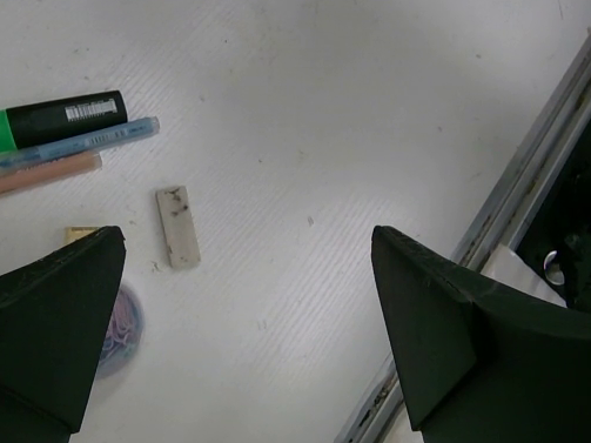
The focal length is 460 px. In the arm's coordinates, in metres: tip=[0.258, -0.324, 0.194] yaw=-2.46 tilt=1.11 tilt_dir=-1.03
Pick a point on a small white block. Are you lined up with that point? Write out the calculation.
Small white block: at (178, 228)
Spot straight below the gripper: (184, 260)
Offset right in the picture ≈ -0.006 m
Offset up in the picture ≈ 0.021 m
Picture right, in the arm's axes = (cos(yaw), sin(yaw)) = (cos(-2.46), sin(-2.46)) = (-0.777, -0.630)
Picture up, in the arm's axes = (-sin(yaw), cos(yaw)) = (0.630, -0.777)
Move = offset right * picture right + offset up * picture up = -0.006 * (-0.777, -0.630) + 0.021 * (0.630, -0.777) = (0.018, -0.013) m
Target = tip + move = (0.258, -0.324) + (0.018, -0.013) = (0.276, -0.337) m
Distance to move = sqrt(0.018^2 + (-0.013)^2) = 0.022 m
Lined up (within 0.02 m)? 0.022 >= 0.02, so no
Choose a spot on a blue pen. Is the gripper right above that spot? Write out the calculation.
Blue pen: at (82, 142)
Spot straight below the gripper: (184, 260)
Offset right in the picture ≈ -0.070 m
Offset up in the picture ≈ 0.077 m
Picture right, in the arm's axes = (cos(yaw), sin(yaw)) = (cos(-2.46), sin(-2.46)) = (-0.777, -0.630)
Picture up, in the arm's axes = (-sin(yaw), cos(yaw)) = (0.630, -0.777)
Move = offset right * picture right + offset up * picture up = -0.070 * (-0.777, -0.630) + 0.077 * (0.630, -0.777) = (0.103, -0.016) m
Target = tip + move = (0.258, -0.324) + (0.103, -0.016) = (0.361, -0.340) m
Distance to move = sqrt(0.103^2 + (-0.016)^2) = 0.104 m
Lined up (within 0.02 m)? 0.104 >= 0.02, so no
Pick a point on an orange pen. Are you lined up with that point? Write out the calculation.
Orange pen: at (6, 183)
Spot straight below the gripper: (184, 260)
Offset right in the picture ≈ -0.114 m
Offset up in the picture ≈ 0.048 m
Picture right, in the arm's axes = (cos(yaw), sin(yaw)) = (cos(-2.46), sin(-2.46)) = (-0.777, -0.630)
Picture up, in the arm's axes = (-sin(yaw), cos(yaw)) = (0.630, -0.777)
Move = offset right * picture right + offset up * picture up = -0.114 * (-0.777, -0.630) + 0.048 * (0.630, -0.777) = (0.119, 0.035) m
Target = tip + move = (0.258, -0.324) + (0.119, 0.035) = (0.377, -0.289) m
Distance to move = sqrt(0.119^2 + 0.035^2) = 0.124 m
Lined up (within 0.02 m)? 0.124 >= 0.02, so no
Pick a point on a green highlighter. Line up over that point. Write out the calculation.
Green highlighter: at (35, 121)
Spot straight below the gripper: (184, 260)
Offset right in the picture ≈ -0.099 m
Offset up in the picture ≈ 0.087 m
Picture right, in the arm's axes = (cos(yaw), sin(yaw)) = (cos(-2.46), sin(-2.46)) = (-0.777, -0.630)
Picture up, in the arm's axes = (-sin(yaw), cos(yaw)) = (0.630, -0.777)
Move = offset right * picture right + offset up * picture up = -0.099 * (-0.777, -0.630) + 0.087 * (0.630, -0.777) = (0.132, -0.005) m
Target = tip + move = (0.258, -0.324) + (0.132, -0.005) = (0.390, -0.329) m
Distance to move = sqrt(0.132^2 + (-0.005)^2) = 0.132 m
Already lined up (within 0.02 m)? 0.132 >= 0.02, so no
